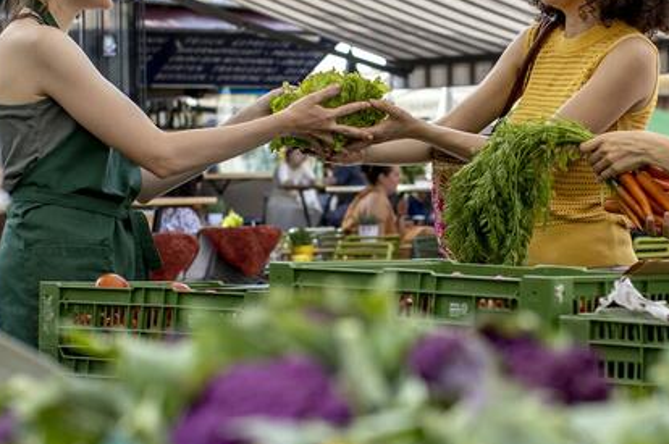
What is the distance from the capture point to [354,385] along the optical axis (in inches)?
61.3

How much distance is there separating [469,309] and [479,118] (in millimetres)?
1439

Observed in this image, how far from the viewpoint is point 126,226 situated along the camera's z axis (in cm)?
512

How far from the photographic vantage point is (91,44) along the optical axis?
442 inches

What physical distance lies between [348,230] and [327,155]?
7.27m

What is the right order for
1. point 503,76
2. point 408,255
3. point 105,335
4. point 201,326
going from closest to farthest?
point 201,326 → point 105,335 → point 503,76 → point 408,255

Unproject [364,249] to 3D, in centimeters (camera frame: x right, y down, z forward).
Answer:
(15, 14, 917)

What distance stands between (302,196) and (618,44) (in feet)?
44.8

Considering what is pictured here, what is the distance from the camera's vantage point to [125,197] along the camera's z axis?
16.8 feet

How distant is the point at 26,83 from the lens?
494cm

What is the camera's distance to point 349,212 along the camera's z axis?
13.8 metres

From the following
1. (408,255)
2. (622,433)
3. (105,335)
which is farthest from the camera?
(408,255)

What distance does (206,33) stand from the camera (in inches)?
672

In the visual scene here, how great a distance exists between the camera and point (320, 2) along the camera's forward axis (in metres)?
17.1

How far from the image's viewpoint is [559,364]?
170 centimetres

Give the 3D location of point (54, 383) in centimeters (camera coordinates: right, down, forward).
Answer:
(-26, 15, 175)

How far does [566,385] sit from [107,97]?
337 cm

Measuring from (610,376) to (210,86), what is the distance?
1374 centimetres

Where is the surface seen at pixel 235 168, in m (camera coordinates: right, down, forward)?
(-1.21, -0.65, 22.84)

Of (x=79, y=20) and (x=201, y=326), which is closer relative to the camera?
(x=201, y=326)

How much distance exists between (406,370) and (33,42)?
3.46 m

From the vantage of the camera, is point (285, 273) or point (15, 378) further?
point (285, 273)

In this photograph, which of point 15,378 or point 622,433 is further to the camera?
point 15,378
